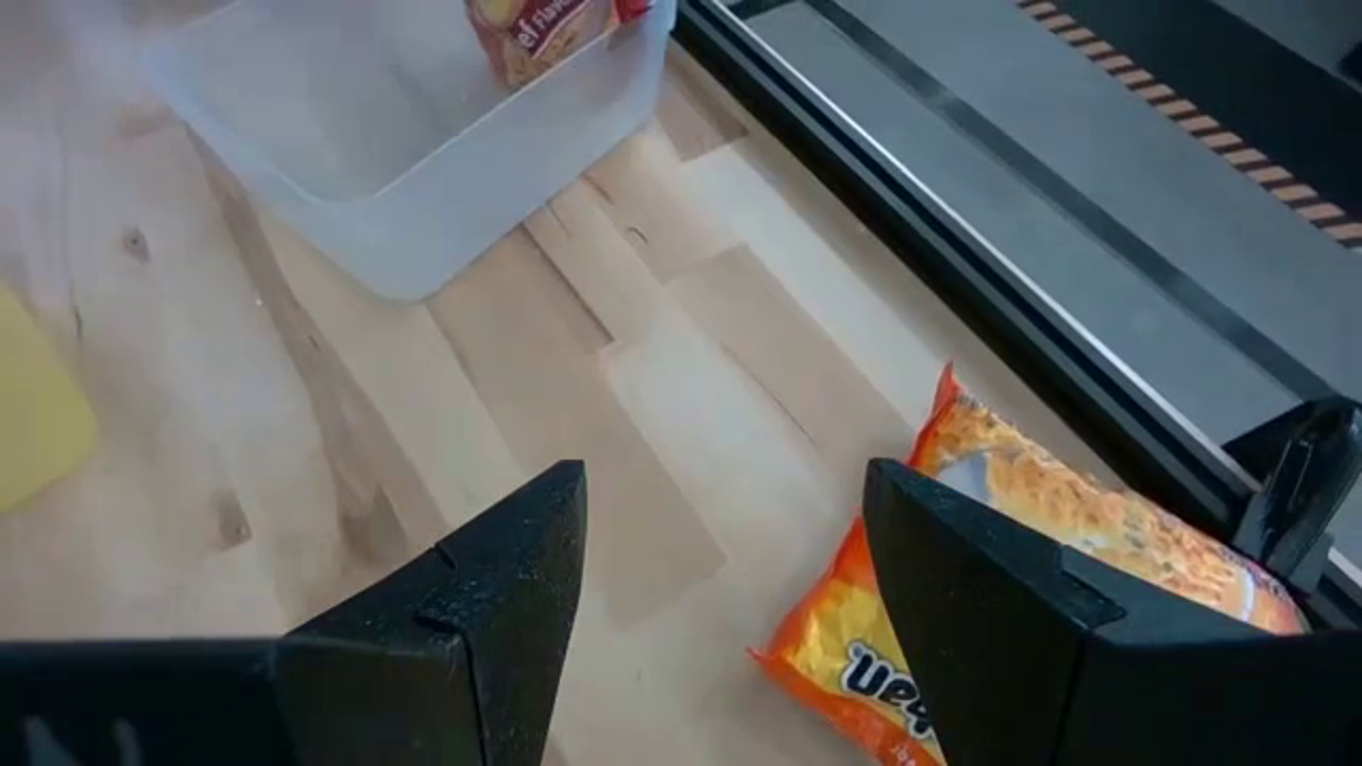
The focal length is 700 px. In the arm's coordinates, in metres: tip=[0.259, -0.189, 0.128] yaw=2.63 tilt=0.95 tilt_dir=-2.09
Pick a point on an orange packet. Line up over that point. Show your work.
Orange packet: at (1082, 507)
Spot straight below the gripper: (702, 675)
Gap right in the picture ≈ 0.110 m
Gap up in the picture ≈ 0.039 m
Picture right, in the arm's axes = (cos(yaw), sin(yaw)) = (cos(2.63), sin(2.63)) = (-0.872, 0.490)
Picture up, in the arm's axes = (-sin(yaw), cos(yaw)) = (-0.490, -0.872)
Move = gap right × picture right + gap up × picture up = 0.110 × (-0.872, 0.490) + 0.039 × (-0.490, -0.872) = (-0.115, 0.020) m
New position = tip + move = (0.259, -0.189) + (-0.115, 0.020) = (0.144, -0.169) m
Distance to move = √((-0.115)² + 0.020²) = 0.117 m
Lined up before moving (within 0.02 m)? 0.117 ≥ 0.02, so no
